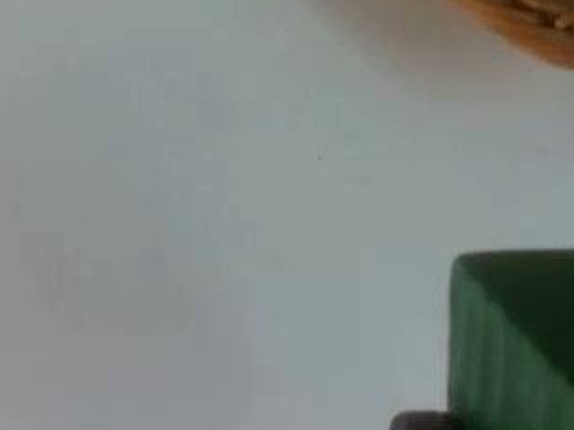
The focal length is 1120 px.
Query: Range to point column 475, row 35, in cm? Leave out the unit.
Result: 34.3
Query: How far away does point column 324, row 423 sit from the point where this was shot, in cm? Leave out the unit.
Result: 32.4
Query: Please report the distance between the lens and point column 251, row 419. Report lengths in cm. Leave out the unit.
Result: 32.4
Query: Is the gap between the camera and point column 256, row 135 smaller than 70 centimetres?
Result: yes
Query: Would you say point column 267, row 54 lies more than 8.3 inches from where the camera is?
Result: yes
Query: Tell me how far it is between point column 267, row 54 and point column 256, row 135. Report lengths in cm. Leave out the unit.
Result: 2.6
